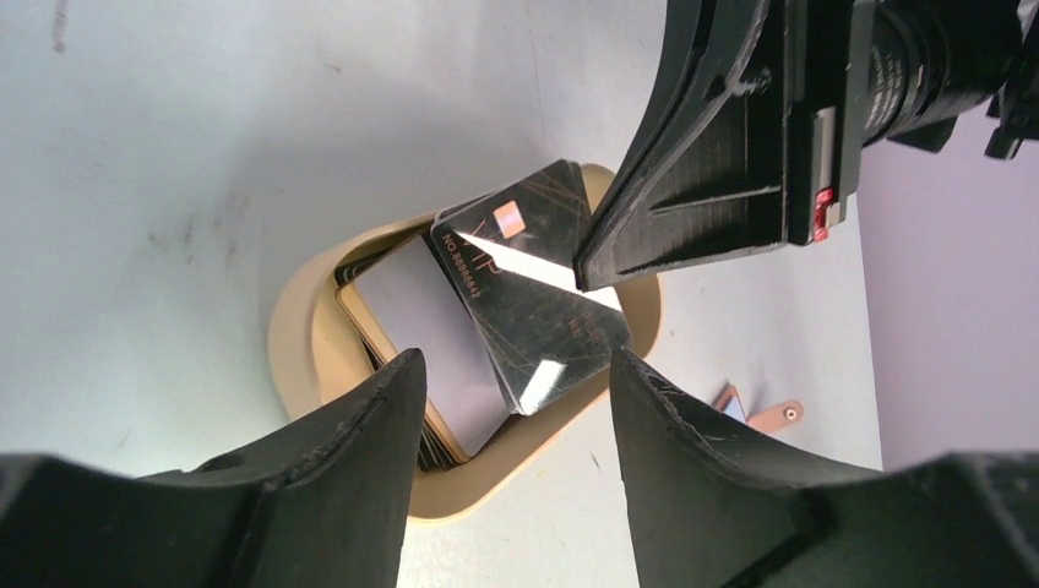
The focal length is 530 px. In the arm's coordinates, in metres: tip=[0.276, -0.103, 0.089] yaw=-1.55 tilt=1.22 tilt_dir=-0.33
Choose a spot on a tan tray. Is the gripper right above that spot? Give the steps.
Tan tray: at (452, 493)
Where the gripper would land: (372, 371)
Offset right in the picture ~ 0.017 m
Offset up in the picture ~ -0.044 m
Picture right, in the arm's axes = (cos(yaw), sin(yaw)) = (cos(-1.55), sin(-1.55)) = (0.021, -1.000)
Picture up, in the arm's axes = (-sin(yaw), cos(yaw)) = (1.000, 0.021)
Move = offset right * picture right + offset up * picture up = 0.017 * (0.021, -1.000) + (-0.044) * (1.000, 0.021) = (-0.044, -0.018) m
Target = tip + move = (0.276, -0.103) + (-0.044, -0.018) = (0.232, -0.121) m
Distance to move = sqrt((-0.044)**2 + (-0.018)**2) = 0.048 m
Lined up (within 0.02 m)? 0.048 >= 0.02, so no
